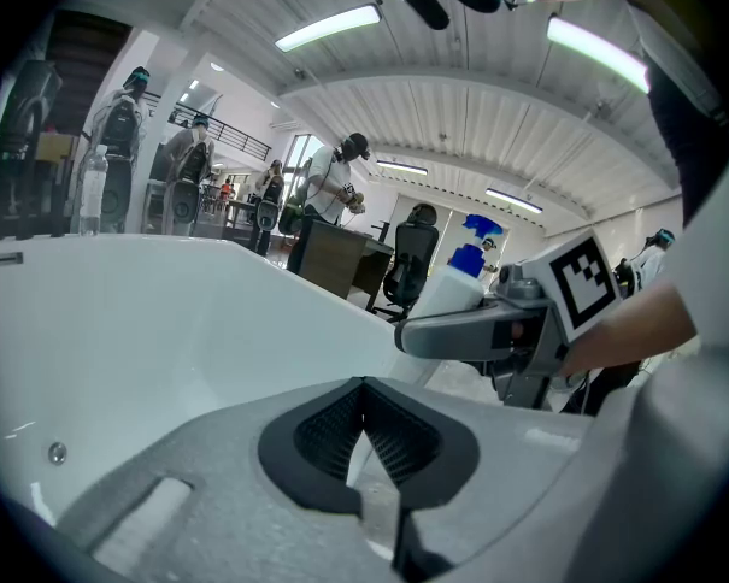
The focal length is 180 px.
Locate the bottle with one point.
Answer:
(447, 290)

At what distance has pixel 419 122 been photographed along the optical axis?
2165 millimetres

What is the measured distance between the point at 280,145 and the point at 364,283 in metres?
8.868

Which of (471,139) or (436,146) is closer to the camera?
(471,139)

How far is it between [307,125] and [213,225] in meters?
2.553

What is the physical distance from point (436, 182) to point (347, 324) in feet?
16.388

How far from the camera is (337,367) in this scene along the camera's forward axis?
0.388 metres

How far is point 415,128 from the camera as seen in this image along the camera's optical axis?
2.354 meters

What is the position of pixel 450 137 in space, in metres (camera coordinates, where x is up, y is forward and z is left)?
(2.512, 2.279, -1.410)

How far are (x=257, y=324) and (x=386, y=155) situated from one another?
4291 mm

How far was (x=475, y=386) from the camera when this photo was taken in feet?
4.201

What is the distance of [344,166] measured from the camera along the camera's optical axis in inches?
53.50

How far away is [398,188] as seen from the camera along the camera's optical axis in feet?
15.177

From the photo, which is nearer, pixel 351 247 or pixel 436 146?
pixel 351 247

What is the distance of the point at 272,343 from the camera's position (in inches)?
17.48

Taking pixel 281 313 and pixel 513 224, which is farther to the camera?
pixel 513 224

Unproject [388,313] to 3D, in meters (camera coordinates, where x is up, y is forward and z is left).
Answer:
(-0.236, 1.907, -0.254)

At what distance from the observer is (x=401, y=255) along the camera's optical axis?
163.3 cm
